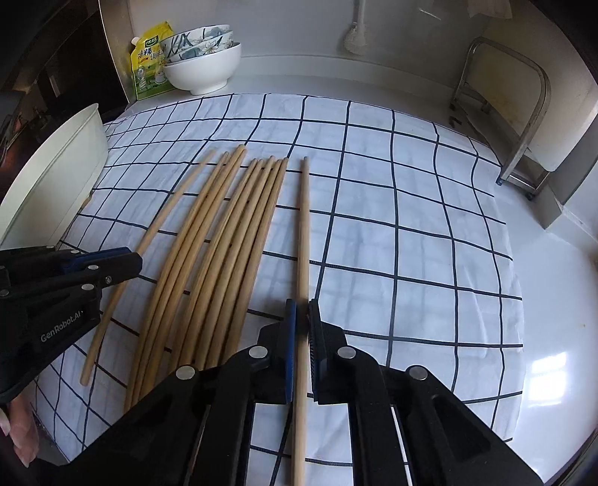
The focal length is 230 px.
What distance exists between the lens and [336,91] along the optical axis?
0.932ft

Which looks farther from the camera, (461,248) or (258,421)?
(461,248)

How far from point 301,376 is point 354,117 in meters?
0.229

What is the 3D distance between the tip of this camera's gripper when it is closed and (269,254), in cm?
4.6

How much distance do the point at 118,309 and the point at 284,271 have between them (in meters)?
0.128

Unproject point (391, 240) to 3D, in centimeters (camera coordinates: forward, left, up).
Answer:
(15.1, -6.3, 1.0)

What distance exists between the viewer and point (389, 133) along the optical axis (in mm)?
195

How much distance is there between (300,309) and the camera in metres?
0.125

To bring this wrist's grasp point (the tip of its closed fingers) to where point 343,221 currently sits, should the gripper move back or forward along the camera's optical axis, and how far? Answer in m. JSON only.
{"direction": "forward", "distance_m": 0.029}

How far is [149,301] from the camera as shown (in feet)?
0.427

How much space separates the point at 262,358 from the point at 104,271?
10.9 cm

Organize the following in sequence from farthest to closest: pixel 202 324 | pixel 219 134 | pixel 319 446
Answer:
pixel 219 134 → pixel 202 324 → pixel 319 446

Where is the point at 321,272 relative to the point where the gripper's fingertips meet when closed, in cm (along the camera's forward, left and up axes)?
(1.2, -1.2, 2.6)

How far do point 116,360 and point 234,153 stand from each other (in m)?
0.198

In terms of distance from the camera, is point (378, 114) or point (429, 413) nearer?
point (429, 413)

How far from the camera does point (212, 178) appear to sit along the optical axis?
17.8 centimetres

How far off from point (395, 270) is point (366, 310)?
0.110ft

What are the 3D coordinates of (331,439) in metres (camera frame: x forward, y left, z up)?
(0.093, -0.017, -0.098)

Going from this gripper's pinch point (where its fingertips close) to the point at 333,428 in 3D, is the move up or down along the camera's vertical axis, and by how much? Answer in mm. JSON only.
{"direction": "down", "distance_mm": 56}

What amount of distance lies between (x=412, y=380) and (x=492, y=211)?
0.679 feet

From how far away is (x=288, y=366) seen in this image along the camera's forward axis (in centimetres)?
7.6

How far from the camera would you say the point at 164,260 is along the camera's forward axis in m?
0.145

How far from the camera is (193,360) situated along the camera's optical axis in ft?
0.370

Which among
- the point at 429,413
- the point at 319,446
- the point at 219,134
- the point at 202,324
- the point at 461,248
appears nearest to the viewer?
the point at 429,413

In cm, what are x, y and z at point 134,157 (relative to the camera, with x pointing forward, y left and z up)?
(20.9, 20.3, 11.9)

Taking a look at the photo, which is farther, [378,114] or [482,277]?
[378,114]

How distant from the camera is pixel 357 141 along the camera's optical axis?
0.203m
